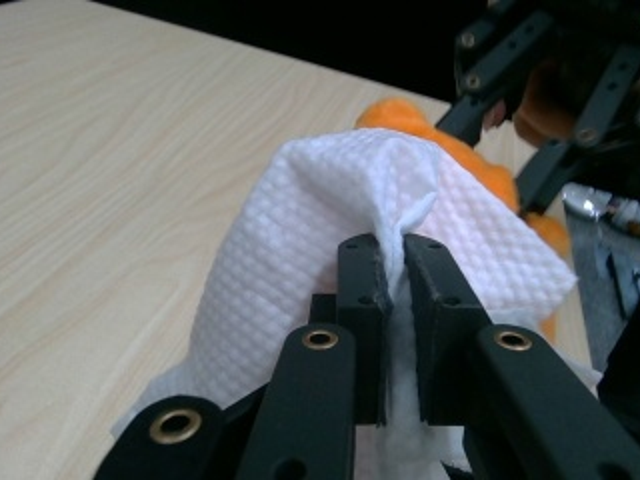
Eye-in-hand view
point 223,159 depth - 32.8 cm
depth to point 67,341 - 20.4 cm
the toy @ 487,171 distance from lens - 13.6 cm
3D dist the wipe @ 327,231 to the toy @ 487,171 - 6.2 cm
point 79,225–point 261,243 distance - 19.5 cm
